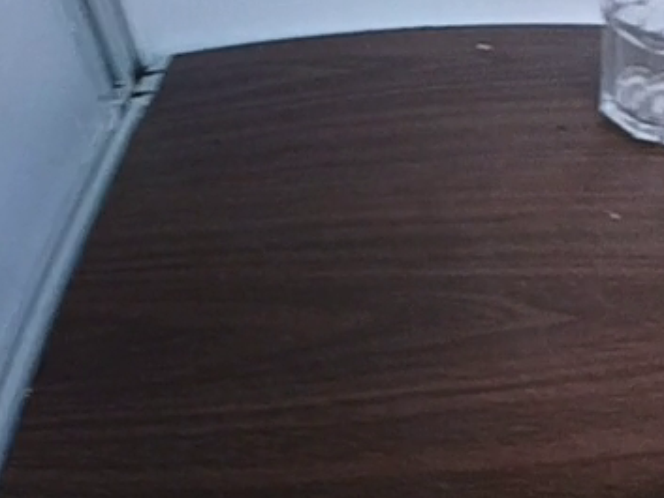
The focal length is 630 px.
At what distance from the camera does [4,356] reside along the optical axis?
9.65 inches

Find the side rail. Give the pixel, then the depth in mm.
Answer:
[2, 412], 217 mm

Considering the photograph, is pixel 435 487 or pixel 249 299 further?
pixel 249 299

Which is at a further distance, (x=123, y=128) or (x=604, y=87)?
(x=123, y=128)

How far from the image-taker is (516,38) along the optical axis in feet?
1.212

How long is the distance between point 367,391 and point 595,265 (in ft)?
0.335

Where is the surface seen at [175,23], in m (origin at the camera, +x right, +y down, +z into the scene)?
(-0.110, -0.164, 0.428)

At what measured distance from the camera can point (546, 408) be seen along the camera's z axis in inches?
7.43

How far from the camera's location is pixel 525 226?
249 mm

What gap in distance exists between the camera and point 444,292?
0.229m

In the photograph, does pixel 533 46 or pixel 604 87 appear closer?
pixel 604 87

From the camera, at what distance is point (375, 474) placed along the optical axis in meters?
0.180

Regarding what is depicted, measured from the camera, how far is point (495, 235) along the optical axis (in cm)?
24.8

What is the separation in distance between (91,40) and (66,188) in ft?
0.435

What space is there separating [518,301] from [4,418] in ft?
0.650

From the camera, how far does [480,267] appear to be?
236mm

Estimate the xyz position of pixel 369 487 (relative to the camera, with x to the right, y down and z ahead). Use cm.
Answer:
(1.1, 7.0, 17.7)

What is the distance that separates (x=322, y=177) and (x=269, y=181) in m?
0.025
